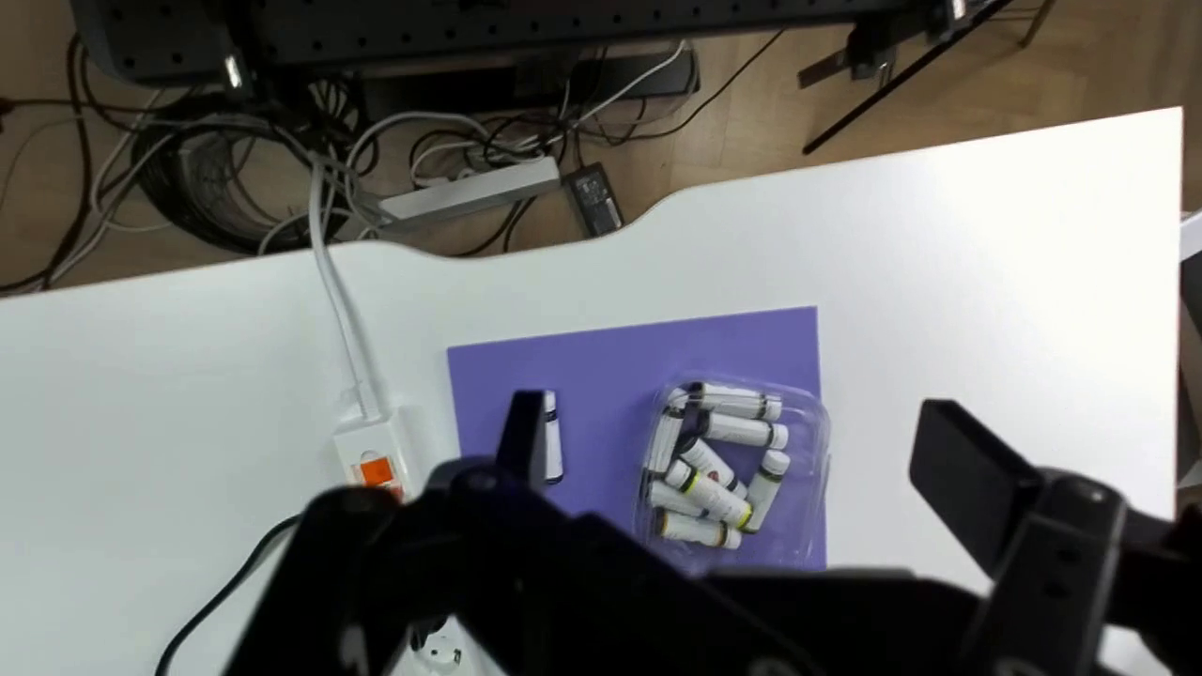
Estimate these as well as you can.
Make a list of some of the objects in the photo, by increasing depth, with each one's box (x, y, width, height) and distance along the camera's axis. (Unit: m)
1. white power strip: [333, 410, 84, 92], 0.538 m
2. small white bottle: [665, 460, 87, 68], 0.583 m
3. small white bottle: [644, 407, 40, 72], 0.585 m
4. small white bottle: [676, 437, 71, 61], 0.589 m
5. small white bottle: [698, 411, 91, 40], 0.590 m
6. small white bottle: [689, 382, 94, 40], 0.590 m
7. purple mat: [448, 308, 372, 224], 0.593 m
8. small white bottle: [648, 481, 59, 37], 0.593 m
9. small white bottle: [741, 450, 49, 83], 0.601 m
10. small white bottle: [655, 509, 87, 40], 0.602 m
11. clear plastic container: [633, 373, 196, 203], 0.618 m
12. white power strip: [378, 157, 183, 75], 1.210 m
13. black power adapter: [563, 163, 62, 75], 1.277 m

